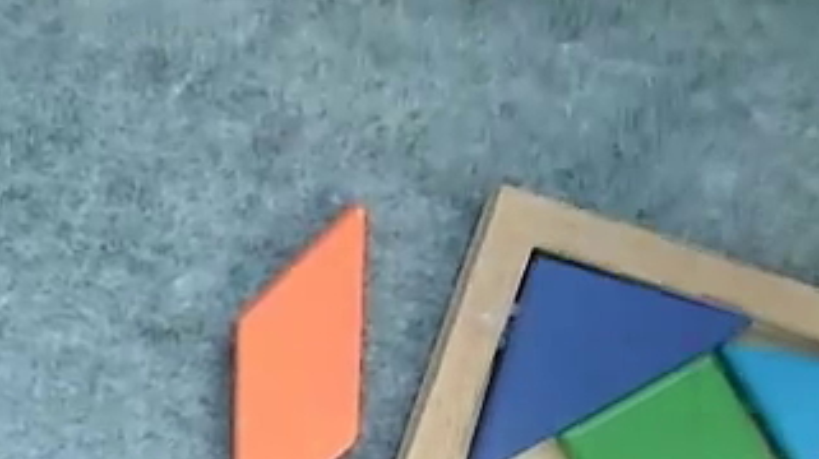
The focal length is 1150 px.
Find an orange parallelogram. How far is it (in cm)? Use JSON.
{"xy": [294, 363], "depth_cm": 23.4}
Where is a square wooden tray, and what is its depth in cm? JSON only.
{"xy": [435, 411], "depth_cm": 23.9}
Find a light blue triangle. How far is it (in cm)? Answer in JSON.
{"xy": [817, 396], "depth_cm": 24.0}
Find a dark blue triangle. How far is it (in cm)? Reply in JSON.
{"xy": [585, 342], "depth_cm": 23.7}
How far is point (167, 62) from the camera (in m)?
0.231
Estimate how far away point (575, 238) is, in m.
0.234
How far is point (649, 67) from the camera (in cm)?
23.7
